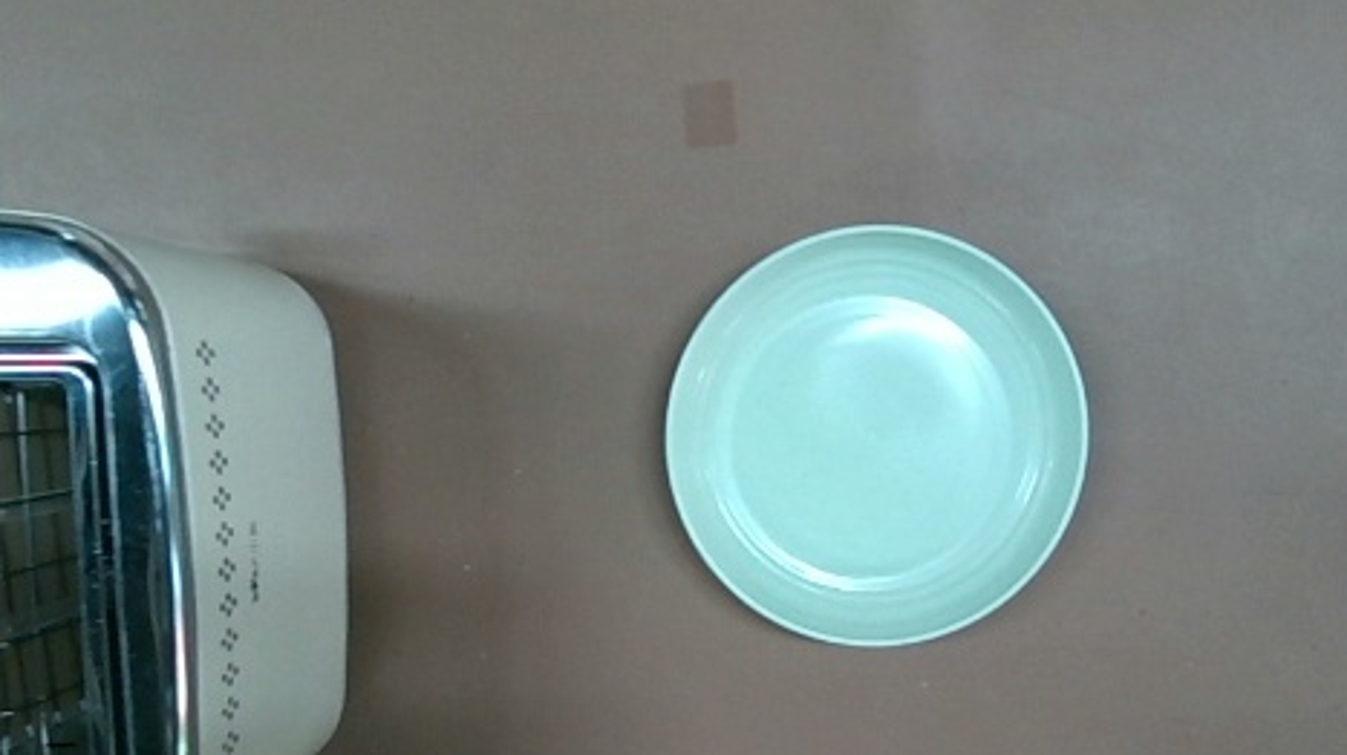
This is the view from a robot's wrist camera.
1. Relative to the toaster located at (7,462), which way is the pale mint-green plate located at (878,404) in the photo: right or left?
right
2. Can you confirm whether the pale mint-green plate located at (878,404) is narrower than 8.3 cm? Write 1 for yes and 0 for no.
0
